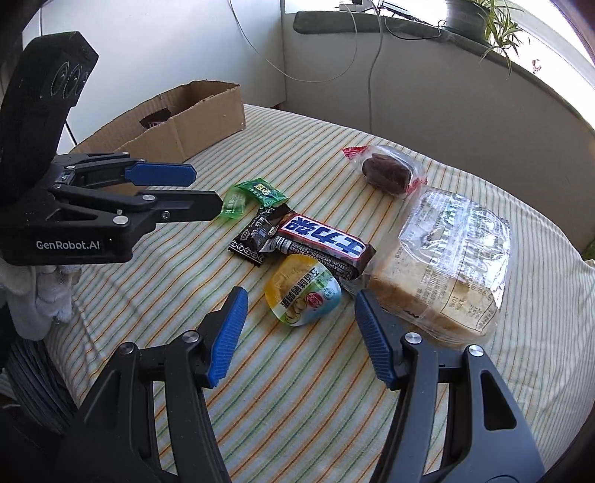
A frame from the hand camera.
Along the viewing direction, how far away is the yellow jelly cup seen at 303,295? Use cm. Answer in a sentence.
The range from the camera to the yellow jelly cup seen at 303,295 is 12.3 centimetres.
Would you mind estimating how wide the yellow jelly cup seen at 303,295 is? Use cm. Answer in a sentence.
The yellow jelly cup seen at 303,295 is approximately 4.0 centimetres in width.
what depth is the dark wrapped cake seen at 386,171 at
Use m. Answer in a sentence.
The camera sees the dark wrapped cake seen at 386,171 at a depth of 0.178 metres.
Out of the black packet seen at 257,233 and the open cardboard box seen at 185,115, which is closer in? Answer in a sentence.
Of the black packet seen at 257,233 and the open cardboard box seen at 185,115, the shallower in depth is the black packet.
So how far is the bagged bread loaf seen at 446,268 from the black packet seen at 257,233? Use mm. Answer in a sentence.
The vector from the bagged bread loaf seen at 446,268 to the black packet seen at 257,233 has a length of 121 millimetres.
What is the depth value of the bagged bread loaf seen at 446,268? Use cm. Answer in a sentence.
The camera is separated from the bagged bread loaf seen at 446,268 by 9.9 centimetres.
